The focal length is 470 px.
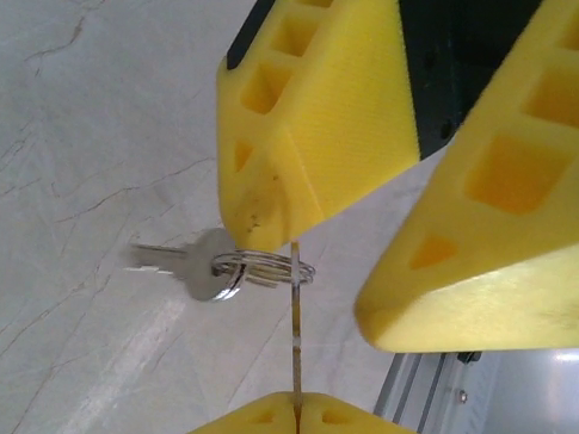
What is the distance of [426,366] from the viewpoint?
315 mm

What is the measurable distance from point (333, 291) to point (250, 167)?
6.86 inches

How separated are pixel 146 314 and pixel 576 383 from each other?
650mm

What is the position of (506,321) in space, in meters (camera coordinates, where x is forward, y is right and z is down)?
(0.065, 0.031, 0.015)

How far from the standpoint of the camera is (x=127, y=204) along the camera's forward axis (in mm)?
170

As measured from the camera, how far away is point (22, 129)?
0.484 feet

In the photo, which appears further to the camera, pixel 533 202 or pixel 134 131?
pixel 134 131

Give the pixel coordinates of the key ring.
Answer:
(266, 270)

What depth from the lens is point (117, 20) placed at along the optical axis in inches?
7.03

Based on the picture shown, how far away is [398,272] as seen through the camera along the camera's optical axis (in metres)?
0.06

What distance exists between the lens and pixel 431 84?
11.6 centimetres

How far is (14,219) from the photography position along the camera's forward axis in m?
0.14

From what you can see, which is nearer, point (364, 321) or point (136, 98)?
point (364, 321)

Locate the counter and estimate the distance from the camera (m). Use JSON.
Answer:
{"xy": [39, 134], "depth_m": 0.151}

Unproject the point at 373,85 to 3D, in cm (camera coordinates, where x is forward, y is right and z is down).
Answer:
(10.0, 1.8, -2.8)

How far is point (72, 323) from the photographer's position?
0.489 ft

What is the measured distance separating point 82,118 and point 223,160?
9.5cm

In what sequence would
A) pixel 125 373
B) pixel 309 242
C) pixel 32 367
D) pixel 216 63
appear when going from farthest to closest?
pixel 309 242 > pixel 216 63 > pixel 125 373 > pixel 32 367

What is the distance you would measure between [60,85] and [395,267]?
0.14 m
